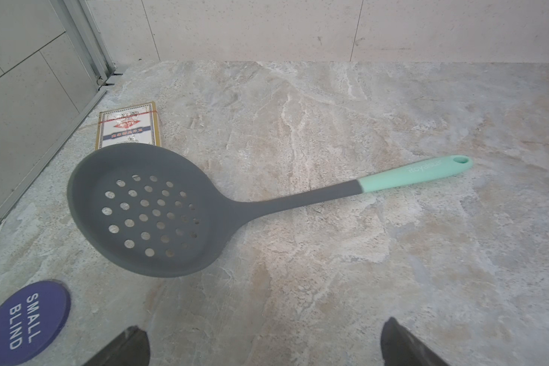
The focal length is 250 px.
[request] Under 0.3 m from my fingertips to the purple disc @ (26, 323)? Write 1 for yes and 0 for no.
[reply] 1
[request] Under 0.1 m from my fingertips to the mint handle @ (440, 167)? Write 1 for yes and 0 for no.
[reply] 0
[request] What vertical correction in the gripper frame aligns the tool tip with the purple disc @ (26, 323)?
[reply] 0.051 m down
